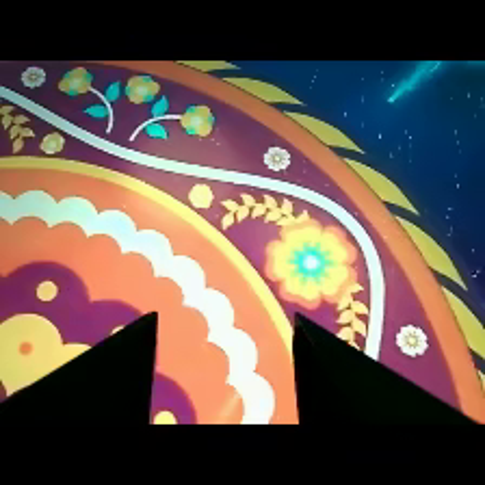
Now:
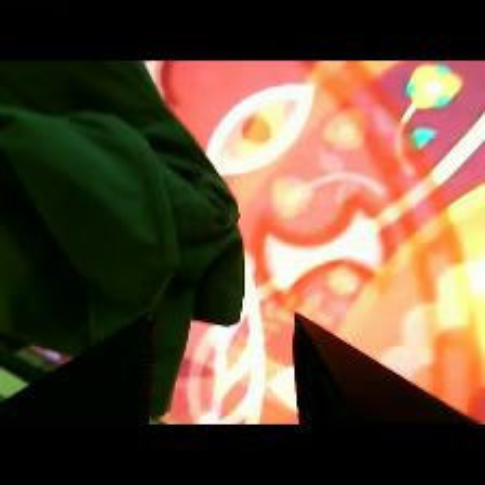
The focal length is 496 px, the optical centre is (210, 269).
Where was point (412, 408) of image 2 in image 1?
on the gripper
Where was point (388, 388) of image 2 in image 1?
on the gripper
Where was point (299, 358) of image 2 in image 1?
on the gripper
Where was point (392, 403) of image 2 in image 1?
on the gripper
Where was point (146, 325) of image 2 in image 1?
on the gripper
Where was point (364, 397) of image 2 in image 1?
on the gripper
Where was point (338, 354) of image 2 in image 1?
on the gripper
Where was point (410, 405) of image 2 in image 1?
on the gripper
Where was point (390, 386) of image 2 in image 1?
on the gripper
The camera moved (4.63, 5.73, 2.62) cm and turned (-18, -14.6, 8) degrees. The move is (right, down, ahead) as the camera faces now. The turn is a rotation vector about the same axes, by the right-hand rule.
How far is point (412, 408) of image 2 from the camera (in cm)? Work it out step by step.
Same point in image 1: it moves with the camera, so can't triangulate
Depth ≈ 10.4 cm
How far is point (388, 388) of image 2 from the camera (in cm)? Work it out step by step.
Same point in image 1: it moves with the camera, so can't triangulate
Depth ≈ 11.2 cm
